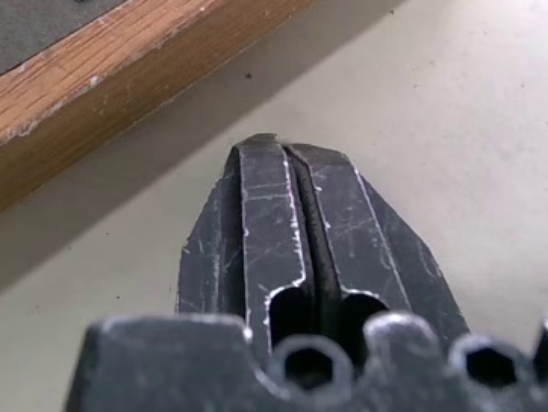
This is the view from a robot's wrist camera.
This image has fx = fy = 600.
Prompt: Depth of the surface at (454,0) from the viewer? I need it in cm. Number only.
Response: 12.8

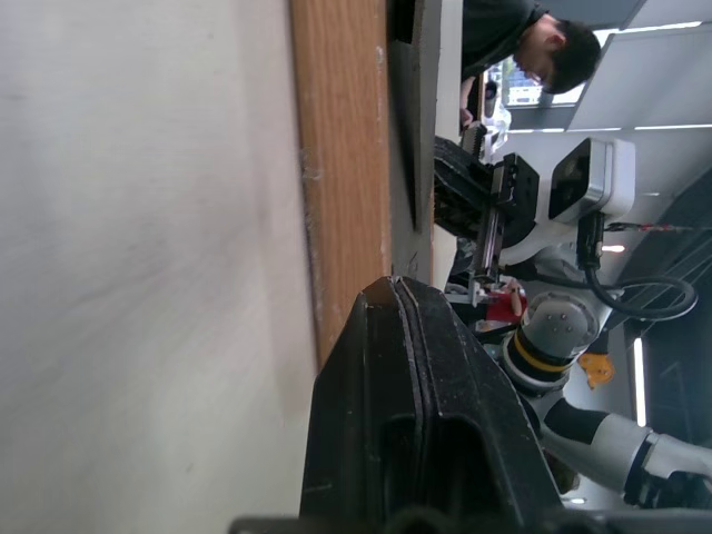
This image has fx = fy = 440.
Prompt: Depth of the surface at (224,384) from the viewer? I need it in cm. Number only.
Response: 10.5

